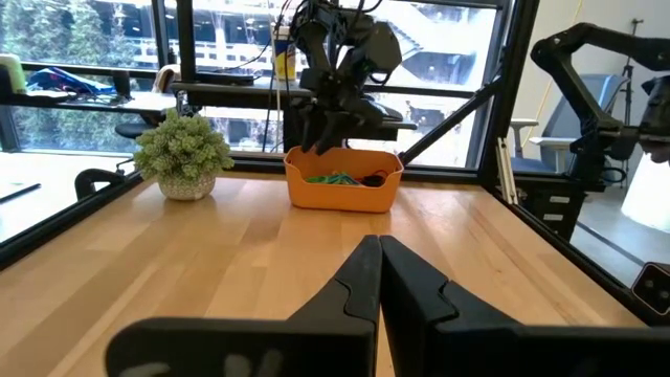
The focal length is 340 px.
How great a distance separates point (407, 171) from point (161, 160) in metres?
0.505

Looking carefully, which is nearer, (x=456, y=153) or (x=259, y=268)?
(x=259, y=268)

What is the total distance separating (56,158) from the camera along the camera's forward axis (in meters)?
3.346

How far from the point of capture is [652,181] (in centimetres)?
277.0

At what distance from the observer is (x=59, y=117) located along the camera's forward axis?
3258 mm

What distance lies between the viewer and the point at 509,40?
2.200ft

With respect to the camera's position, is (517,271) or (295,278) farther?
(517,271)

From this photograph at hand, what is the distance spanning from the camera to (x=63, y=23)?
2.531 meters

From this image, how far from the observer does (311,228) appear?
1.693 feet

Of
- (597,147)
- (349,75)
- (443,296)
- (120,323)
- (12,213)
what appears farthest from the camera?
(12,213)

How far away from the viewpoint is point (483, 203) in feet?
2.190

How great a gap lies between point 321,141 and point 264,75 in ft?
2.388

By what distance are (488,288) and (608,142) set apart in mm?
589

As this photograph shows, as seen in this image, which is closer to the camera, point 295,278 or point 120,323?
point 120,323

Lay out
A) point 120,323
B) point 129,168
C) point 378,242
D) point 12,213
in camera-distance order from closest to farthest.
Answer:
point 378,242 → point 120,323 → point 129,168 → point 12,213

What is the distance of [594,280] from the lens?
44.2 cm

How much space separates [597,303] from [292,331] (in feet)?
1.591

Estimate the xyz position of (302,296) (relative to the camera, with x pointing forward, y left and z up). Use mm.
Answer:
(367, 39, -113)

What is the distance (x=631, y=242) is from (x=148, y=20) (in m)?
4.061

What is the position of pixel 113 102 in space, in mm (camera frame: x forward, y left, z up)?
(1871, 1251, 502)

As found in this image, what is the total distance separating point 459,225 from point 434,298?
53.2 centimetres

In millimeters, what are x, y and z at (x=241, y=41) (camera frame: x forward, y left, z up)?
(2862, 821, 1279)

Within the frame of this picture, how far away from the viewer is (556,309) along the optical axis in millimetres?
376
